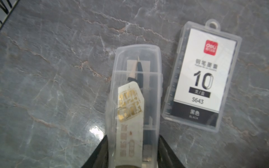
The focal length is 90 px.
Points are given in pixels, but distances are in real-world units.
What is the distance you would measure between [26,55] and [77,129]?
8.7cm

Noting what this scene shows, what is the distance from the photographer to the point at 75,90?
0.318 ft

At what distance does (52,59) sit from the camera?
96 millimetres

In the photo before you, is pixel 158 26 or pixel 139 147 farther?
pixel 158 26

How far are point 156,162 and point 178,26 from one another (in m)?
0.124

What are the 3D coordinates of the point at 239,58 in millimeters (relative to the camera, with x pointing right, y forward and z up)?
(114, 101, 28)

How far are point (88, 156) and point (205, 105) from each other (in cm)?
12.7

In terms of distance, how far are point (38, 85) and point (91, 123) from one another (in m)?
0.065

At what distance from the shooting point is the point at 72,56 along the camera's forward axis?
3.79 inches

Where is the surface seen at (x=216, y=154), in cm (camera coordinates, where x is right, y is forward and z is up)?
(8.9, 10.2, -7.0)

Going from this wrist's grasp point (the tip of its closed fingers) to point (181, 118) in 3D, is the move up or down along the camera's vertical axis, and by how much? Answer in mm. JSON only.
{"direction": "up", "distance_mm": 21}

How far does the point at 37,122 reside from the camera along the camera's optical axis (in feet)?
0.316

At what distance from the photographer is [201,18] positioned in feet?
0.324

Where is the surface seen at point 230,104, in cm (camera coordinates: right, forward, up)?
(10.5, 10.1, -1.9)

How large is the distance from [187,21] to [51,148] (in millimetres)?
189

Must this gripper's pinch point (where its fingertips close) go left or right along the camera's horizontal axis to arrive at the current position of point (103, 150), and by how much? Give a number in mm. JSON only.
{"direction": "left", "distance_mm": 22}

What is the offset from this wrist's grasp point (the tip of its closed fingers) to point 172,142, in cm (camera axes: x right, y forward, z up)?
(4.2, 0.6, -0.6)

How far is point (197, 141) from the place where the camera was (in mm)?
101

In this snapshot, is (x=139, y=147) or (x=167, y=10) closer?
(x=139, y=147)

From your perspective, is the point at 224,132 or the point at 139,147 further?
the point at 224,132

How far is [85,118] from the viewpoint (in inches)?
3.83

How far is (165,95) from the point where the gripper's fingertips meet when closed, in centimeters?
5.3

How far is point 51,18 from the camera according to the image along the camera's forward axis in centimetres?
9.5

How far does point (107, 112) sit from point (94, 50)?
61 mm

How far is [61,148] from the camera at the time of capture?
97 mm
